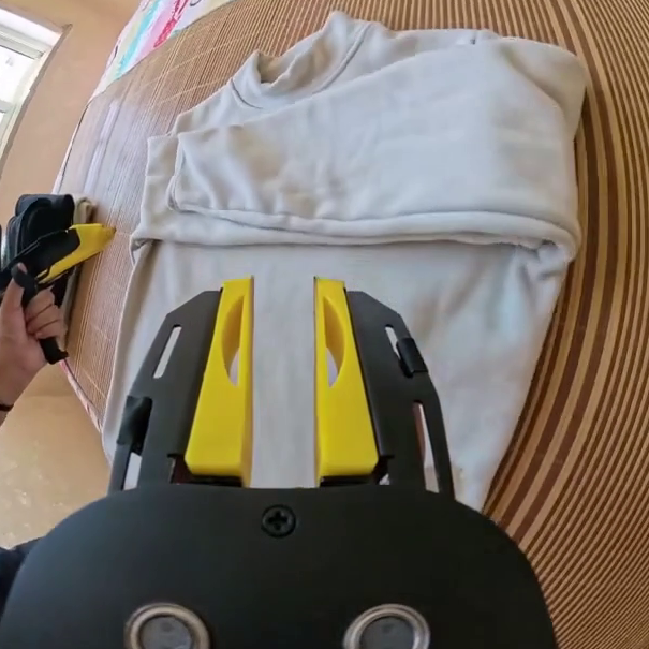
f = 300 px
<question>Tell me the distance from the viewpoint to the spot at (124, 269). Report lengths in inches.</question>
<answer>About 17.5 inches.</answer>
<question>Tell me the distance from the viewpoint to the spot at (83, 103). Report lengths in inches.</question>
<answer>About 40.2 inches.</answer>
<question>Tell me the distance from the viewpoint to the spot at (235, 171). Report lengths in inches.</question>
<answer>About 12.0 inches.</answer>
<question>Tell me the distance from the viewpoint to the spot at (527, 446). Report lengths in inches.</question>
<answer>About 7.5 inches.</answer>
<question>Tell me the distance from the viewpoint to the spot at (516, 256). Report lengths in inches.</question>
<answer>About 7.4 inches.</answer>
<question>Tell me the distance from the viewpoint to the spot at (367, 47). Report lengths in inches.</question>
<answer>About 9.3 inches.</answer>
